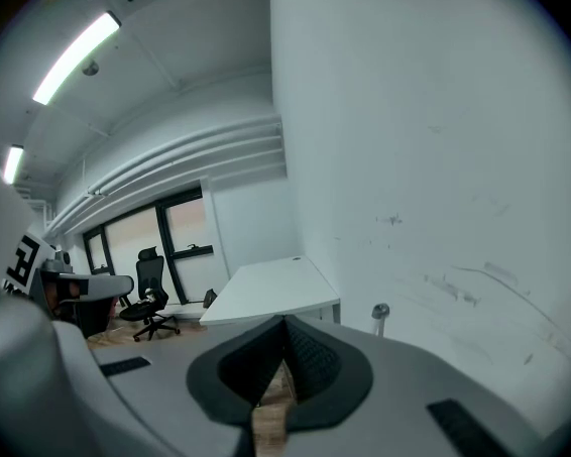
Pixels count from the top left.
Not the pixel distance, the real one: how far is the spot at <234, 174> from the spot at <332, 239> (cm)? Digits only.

159.7

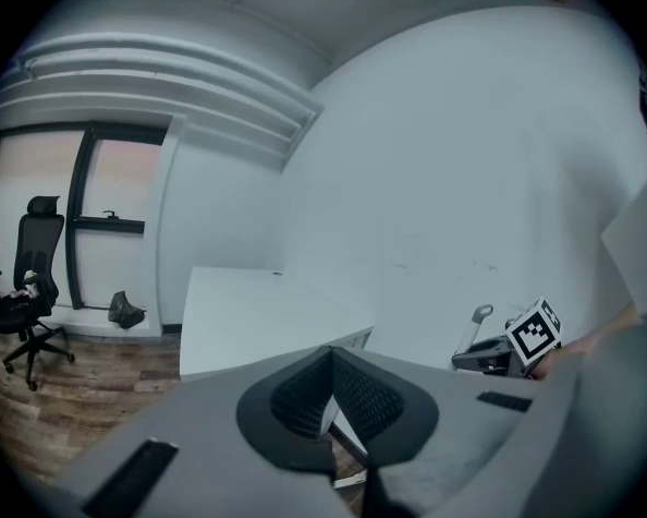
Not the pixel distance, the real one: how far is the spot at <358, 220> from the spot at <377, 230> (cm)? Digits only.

11.1

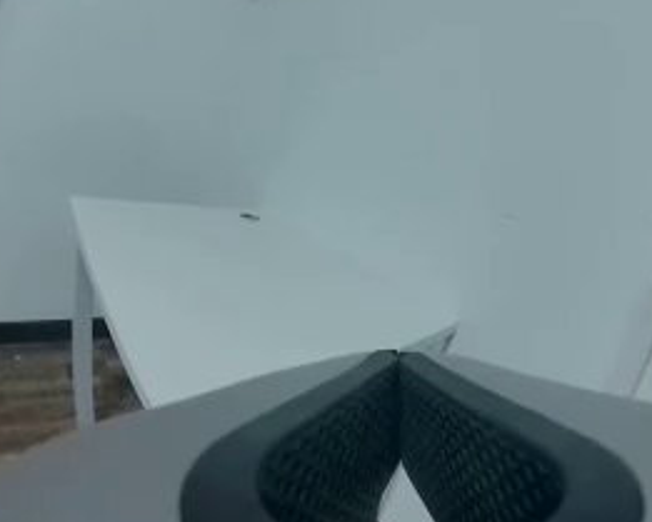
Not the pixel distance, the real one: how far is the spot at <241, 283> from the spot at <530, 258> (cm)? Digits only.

56.9

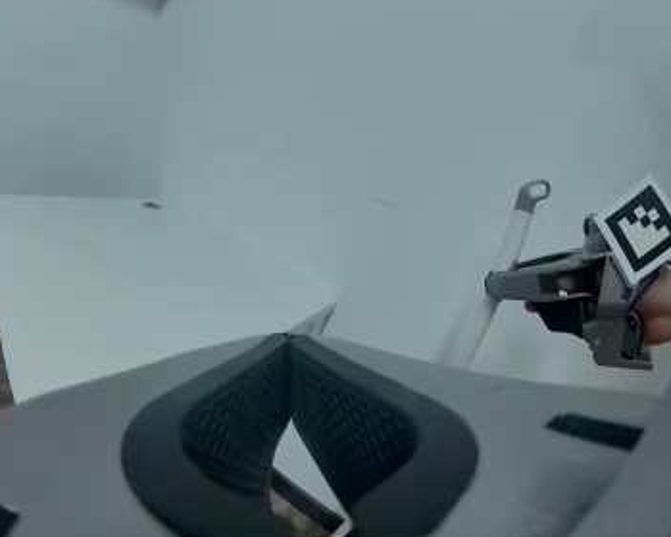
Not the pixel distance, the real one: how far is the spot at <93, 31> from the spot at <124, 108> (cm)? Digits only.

39.4

